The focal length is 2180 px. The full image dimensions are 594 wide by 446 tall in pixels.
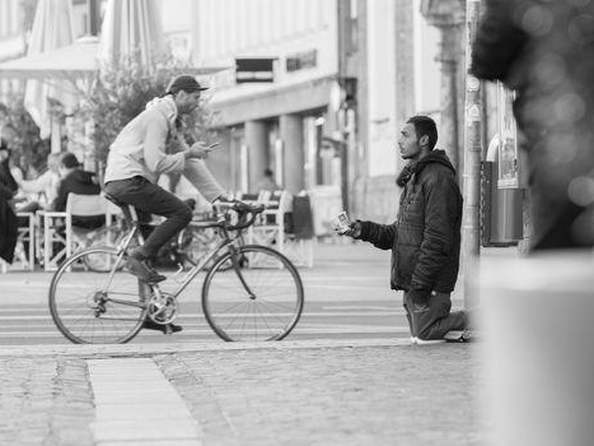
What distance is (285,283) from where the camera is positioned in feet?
43.2

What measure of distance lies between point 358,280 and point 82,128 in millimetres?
7251

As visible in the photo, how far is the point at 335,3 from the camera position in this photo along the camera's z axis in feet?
166

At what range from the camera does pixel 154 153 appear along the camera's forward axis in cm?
1323

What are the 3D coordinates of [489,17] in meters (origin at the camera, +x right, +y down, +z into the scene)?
(0.56, -0.60, 6.39)

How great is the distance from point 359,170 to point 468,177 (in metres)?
35.6

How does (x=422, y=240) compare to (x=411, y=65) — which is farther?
(x=411, y=65)

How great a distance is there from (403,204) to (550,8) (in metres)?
8.38

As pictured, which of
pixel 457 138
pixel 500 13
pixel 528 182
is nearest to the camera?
pixel 500 13

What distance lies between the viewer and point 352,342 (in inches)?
485

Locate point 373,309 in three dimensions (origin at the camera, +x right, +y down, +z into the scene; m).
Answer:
(0.62, 0.69, 17.63)

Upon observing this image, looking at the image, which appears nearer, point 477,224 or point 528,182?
point 528,182

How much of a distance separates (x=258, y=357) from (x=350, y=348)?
714 millimetres

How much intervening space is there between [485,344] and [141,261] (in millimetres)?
8607

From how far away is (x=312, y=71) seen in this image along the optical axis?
2084 inches

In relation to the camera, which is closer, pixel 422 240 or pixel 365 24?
pixel 422 240

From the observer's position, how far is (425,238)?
12102mm

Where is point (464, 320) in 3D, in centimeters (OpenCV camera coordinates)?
(95, 55, 1234)

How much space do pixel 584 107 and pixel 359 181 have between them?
147ft

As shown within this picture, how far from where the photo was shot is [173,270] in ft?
46.9

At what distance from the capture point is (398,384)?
9.38 meters

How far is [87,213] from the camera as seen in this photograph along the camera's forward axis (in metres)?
24.8

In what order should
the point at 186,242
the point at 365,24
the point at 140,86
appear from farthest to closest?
the point at 365,24 > the point at 140,86 > the point at 186,242
